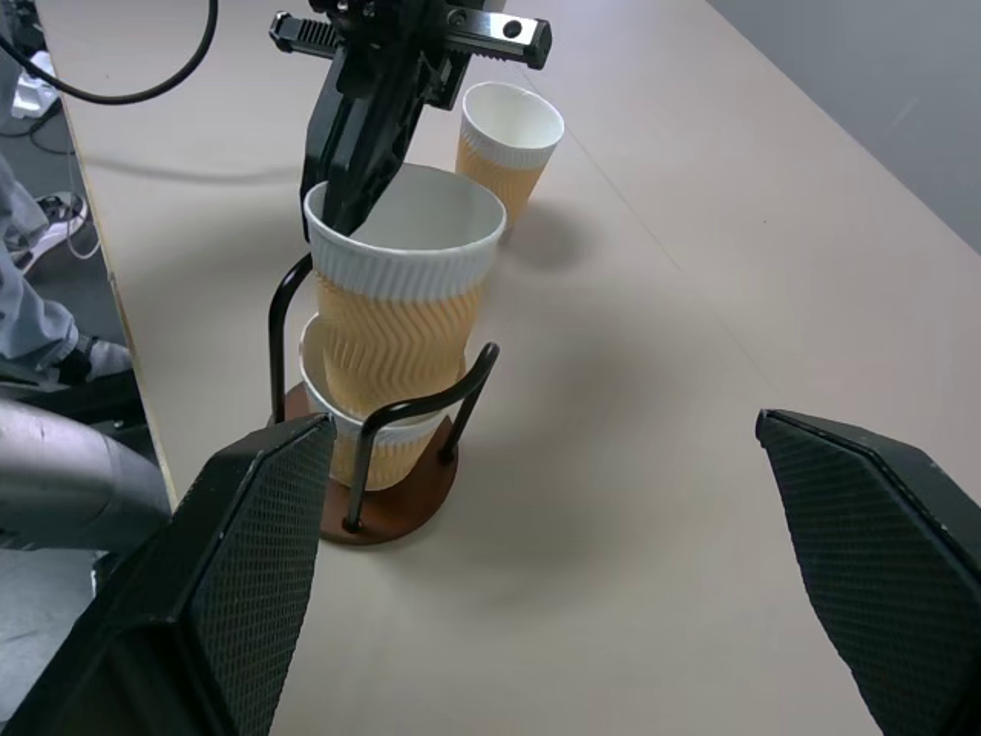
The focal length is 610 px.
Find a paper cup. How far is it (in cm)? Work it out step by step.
Position in the image: (512, 131)
Endpoints: (462, 129), (541, 170)
Apparent size = sqrt((541 - 462)^2 + (170 - 129)^2) = 89 px
Physical size: about 6.5 cm
Depth = focal length * physical size / apparent size = 610 * 6.5 / 89 = 44.6 cm
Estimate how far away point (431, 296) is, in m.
0.207
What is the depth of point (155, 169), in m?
0.424
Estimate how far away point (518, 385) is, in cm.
40.0
